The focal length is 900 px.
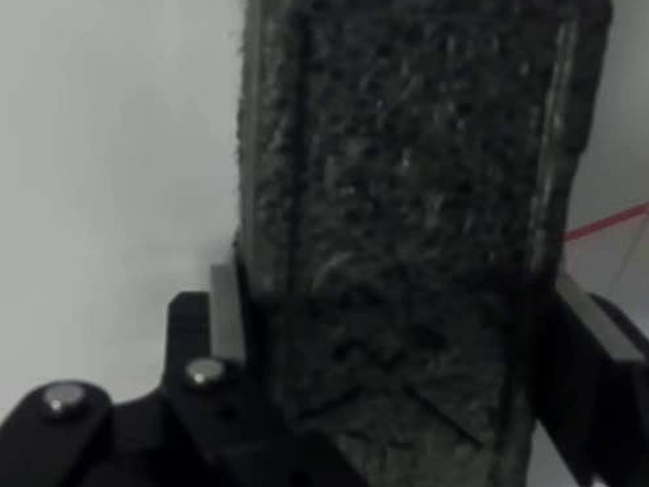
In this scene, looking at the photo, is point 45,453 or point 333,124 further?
point 333,124

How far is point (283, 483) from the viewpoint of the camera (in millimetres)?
100

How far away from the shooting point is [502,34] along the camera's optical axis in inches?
5.47

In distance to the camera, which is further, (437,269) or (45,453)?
(437,269)

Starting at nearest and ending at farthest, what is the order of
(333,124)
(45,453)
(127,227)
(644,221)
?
(45,453) → (333,124) → (127,227) → (644,221)

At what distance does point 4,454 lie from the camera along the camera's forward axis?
0.347ft

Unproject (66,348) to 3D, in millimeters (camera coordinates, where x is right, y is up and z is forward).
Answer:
(-51, -21, 174)

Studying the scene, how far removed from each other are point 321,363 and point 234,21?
65mm

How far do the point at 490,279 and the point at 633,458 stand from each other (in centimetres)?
3.8

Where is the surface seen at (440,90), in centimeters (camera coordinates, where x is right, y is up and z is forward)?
(1.7, 2.3, 14.0)

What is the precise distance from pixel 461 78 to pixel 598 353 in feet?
0.150

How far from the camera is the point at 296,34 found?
0.433ft

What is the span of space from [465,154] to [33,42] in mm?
77

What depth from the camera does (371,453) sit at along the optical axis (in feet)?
0.520

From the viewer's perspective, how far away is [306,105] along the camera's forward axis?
0.447 ft

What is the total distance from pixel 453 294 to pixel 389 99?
0.114 feet

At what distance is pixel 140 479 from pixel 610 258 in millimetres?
136

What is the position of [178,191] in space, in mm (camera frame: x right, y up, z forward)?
(-29, 10, 173)

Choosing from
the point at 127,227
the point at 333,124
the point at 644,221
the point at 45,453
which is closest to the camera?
the point at 45,453

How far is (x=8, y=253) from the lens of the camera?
16.5 centimetres

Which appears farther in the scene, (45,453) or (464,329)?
(464,329)

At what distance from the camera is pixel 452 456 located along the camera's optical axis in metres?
0.162

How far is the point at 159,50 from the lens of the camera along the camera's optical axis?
0.539 ft
